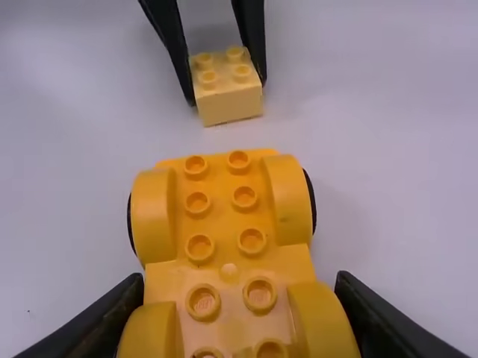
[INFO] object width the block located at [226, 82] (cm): 3.2
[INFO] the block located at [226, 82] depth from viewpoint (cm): 14.0
